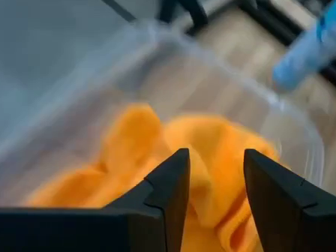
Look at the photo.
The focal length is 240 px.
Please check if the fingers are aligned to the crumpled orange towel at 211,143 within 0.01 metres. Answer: no
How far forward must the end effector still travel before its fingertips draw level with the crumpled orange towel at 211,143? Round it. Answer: 0.08 metres
